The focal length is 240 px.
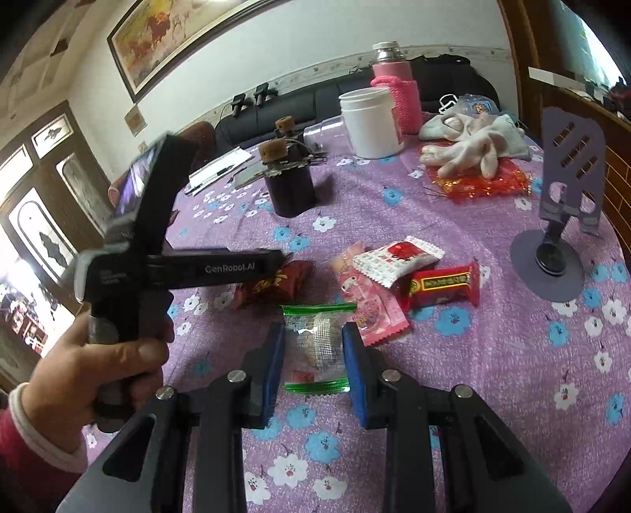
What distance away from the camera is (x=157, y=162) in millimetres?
113

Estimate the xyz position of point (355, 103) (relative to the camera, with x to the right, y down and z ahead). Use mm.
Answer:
(59, -231, 288)

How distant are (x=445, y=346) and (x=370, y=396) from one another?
0.095m

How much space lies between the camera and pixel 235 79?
1.329 metres

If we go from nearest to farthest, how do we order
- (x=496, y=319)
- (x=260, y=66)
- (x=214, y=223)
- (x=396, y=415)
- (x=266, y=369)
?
(x=396, y=415), (x=266, y=369), (x=496, y=319), (x=214, y=223), (x=260, y=66)

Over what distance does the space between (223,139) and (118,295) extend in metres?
1.729

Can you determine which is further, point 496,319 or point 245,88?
point 245,88

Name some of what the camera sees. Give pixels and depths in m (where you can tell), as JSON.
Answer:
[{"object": "white-red packet", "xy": [398, 257], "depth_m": 0.162}, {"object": "pink packet", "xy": [371, 300], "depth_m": 0.160}, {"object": "red bar", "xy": [446, 284], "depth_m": 0.145}, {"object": "purple phone stand", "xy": [560, 221]}]

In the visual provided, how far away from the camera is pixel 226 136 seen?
1447 millimetres

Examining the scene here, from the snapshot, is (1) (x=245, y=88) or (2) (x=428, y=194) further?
(1) (x=245, y=88)

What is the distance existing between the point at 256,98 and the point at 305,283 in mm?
1613

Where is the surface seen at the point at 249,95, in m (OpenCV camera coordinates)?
(-0.460, -1.220, 1.383)

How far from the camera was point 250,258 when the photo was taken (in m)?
0.156

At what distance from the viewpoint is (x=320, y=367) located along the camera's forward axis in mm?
114

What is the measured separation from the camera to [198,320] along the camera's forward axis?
0.228 meters

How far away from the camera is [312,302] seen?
19.6cm

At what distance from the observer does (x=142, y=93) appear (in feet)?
4.679

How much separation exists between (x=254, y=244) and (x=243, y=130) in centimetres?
145.6
